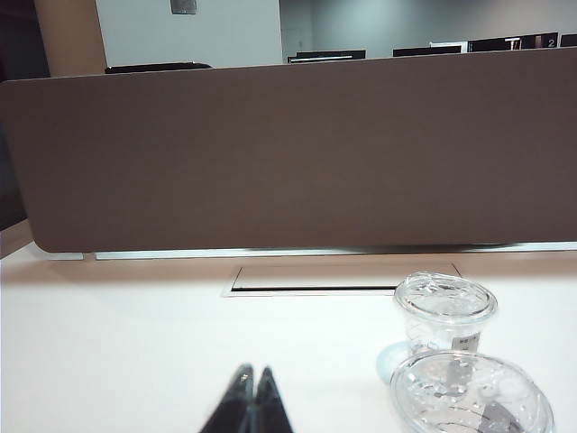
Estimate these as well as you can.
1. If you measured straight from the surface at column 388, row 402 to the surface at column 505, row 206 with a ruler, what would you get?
About 446 millimetres.
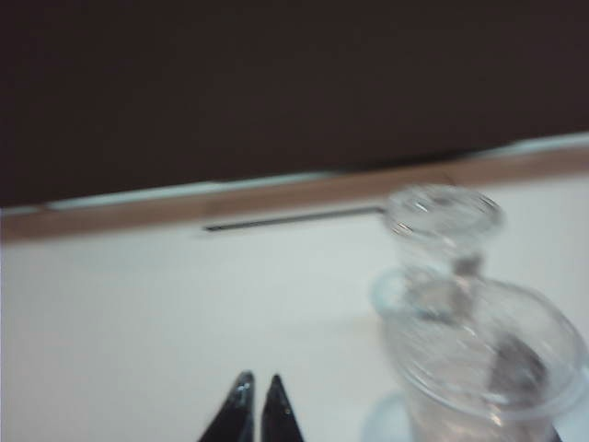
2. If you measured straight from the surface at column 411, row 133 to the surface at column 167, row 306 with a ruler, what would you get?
About 448 millimetres.
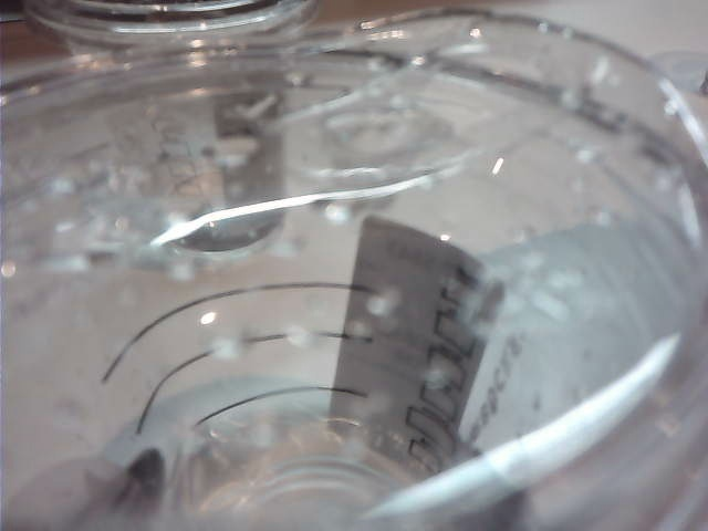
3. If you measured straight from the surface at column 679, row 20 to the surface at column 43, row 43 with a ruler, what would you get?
About 642 millimetres.
